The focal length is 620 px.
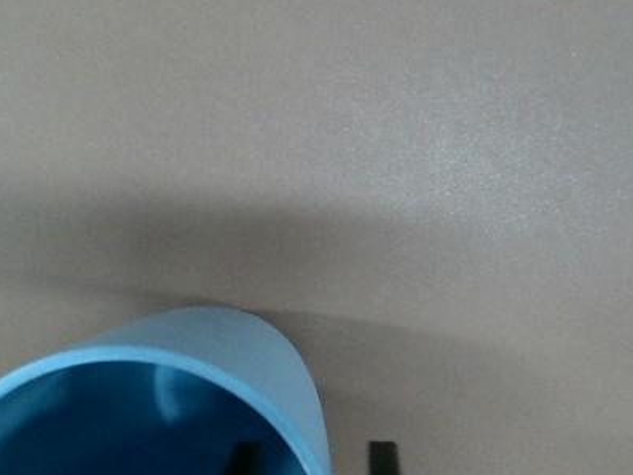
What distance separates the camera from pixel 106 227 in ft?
0.671

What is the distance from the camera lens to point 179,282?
0.205m

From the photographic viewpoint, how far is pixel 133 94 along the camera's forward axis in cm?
20.1

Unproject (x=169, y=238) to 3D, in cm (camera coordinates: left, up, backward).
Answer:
(4.7, 0.0, -20.4)

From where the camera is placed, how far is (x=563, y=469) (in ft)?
0.667

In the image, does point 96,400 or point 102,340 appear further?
point 96,400

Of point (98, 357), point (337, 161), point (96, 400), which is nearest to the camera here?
point (98, 357)

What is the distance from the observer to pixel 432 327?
202mm

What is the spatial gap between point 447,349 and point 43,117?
151mm

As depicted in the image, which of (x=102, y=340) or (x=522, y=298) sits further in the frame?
(x=522, y=298)

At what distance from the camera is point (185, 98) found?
200 millimetres

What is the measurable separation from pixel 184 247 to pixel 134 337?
69 mm

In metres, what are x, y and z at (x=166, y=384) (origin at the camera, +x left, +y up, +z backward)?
(0.048, -0.048, -0.202)

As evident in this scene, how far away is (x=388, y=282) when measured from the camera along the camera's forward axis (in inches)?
7.95

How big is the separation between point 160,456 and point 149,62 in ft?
0.408

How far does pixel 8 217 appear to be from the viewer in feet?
0.675

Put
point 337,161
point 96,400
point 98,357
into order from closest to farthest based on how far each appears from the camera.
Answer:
point 98,357
point 96,400
point 337,161

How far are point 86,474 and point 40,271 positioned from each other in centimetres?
7.0

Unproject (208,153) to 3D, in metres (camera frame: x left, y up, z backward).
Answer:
(0.034, 0.027, -0.201)

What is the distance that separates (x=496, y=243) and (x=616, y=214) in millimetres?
41

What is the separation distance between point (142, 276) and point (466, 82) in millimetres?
122

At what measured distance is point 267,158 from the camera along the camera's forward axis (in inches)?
7.89
